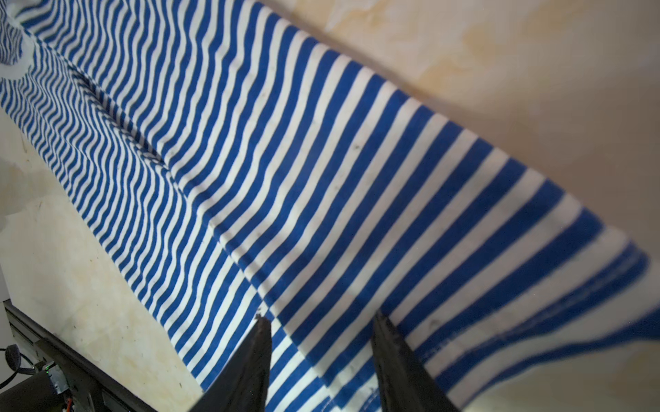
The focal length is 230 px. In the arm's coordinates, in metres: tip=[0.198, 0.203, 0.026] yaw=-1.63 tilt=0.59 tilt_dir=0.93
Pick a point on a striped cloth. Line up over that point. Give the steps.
Striped cloth: pixel (271, 187)
Going straight down, the gripper lands at: (326, 318)
Error right in the picture: about -0.027 m
Error up in the picture: about 0.051 m
Picture right, in the arm's axes = (cos(yaw), sin(yaw)) = (cos(-1.63), sin(-1.63)) = (-0.059, -0.998)
Picture up, in the arm's axes = (-sin(yaw), cos(yaw)) = (0.998, -0.059)
Move = error right * picture right + error up * picture up = -0.027 * (-0.059, -0.998) + 0.051 * (0.998, -0.059) = (0.052, 0.024) m
New position = tip + move = (0.198, 0.203) + (0.052, 0.024) = (0.250, 0.227) m
Length of the move = sqrt(0.052^2 + 0.024^2) = 0.057 m
Already lined up (within 0.02 m)? 0.057 >= 0.02, so no
